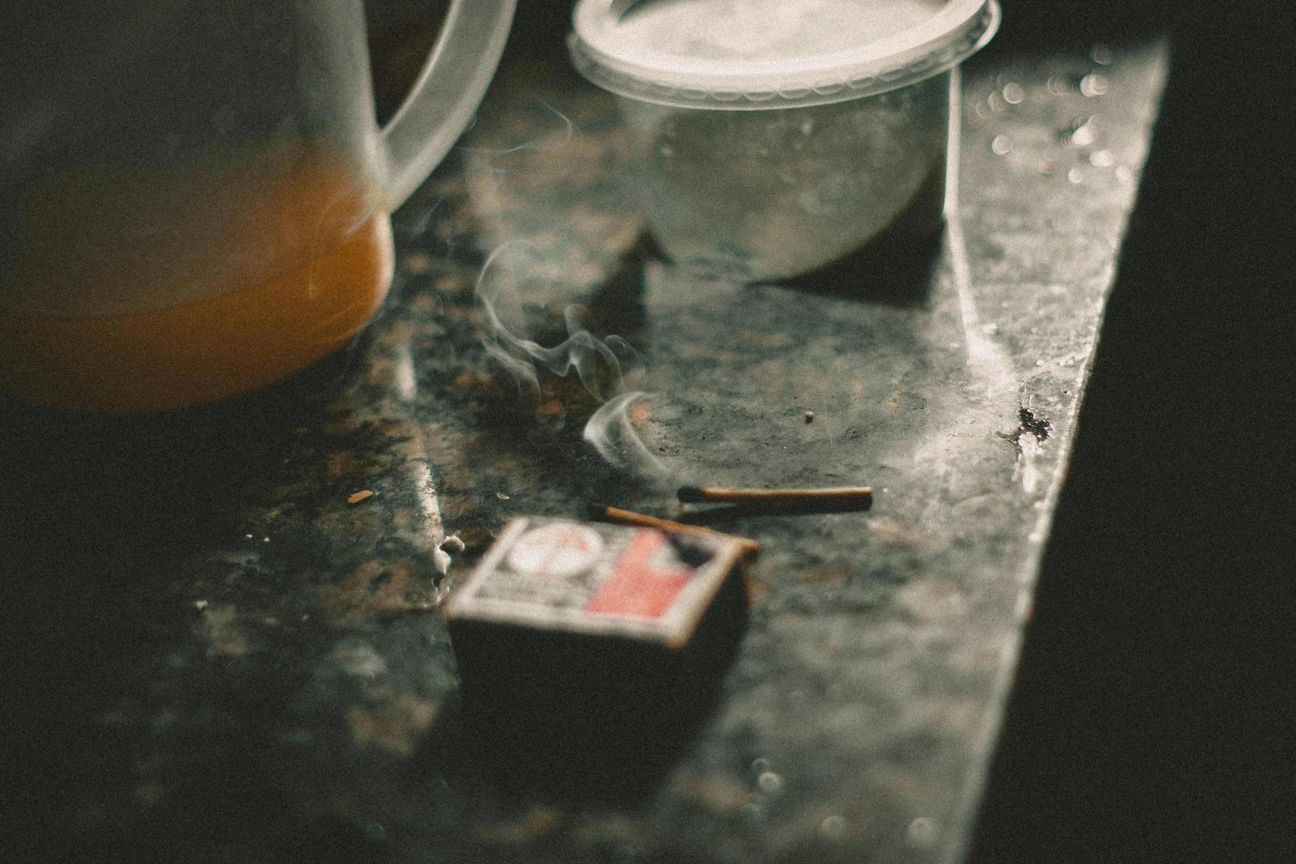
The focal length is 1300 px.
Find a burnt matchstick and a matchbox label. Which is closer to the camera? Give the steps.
Burnt matchstick: at (783, 496), depth: about 27.7 cm
Matchbox label: at (594, 579), depth: about 24.2 cm
Compare the depths: 24.2 < 27.7
Closer: matchbox label
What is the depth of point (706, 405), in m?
0.31
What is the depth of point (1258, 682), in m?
0.41
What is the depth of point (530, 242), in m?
0.39
